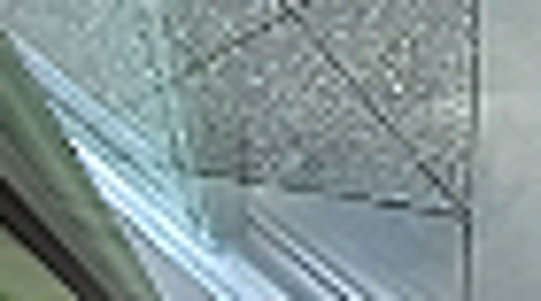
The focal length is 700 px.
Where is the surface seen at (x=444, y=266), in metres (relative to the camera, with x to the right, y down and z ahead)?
(0.285, 0.189, 1.144)

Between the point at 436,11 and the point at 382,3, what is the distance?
110 millimetres

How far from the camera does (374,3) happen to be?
1.384 meters

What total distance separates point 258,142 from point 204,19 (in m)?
0.268

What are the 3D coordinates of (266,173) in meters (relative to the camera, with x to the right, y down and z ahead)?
(-0.005, 0.040, 1.268)

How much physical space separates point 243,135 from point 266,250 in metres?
0.218

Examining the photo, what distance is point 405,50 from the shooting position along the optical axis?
132.6 cm

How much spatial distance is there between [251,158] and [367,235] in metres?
0.252

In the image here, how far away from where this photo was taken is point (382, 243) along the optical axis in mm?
1180

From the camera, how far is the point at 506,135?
3.982ft

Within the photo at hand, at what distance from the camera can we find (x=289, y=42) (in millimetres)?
1364

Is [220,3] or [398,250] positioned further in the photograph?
[220,3]

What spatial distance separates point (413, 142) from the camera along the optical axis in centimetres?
124.7

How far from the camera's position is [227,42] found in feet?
4.451

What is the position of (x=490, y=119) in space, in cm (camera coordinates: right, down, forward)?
(40.0, -5.6, 124.0)

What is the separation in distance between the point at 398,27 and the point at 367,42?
6.9 centimetres

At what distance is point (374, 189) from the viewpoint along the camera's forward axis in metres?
1.225

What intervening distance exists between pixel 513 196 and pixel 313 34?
1.616 ft

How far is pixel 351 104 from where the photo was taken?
1.296 metres

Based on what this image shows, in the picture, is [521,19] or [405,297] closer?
[405,297]
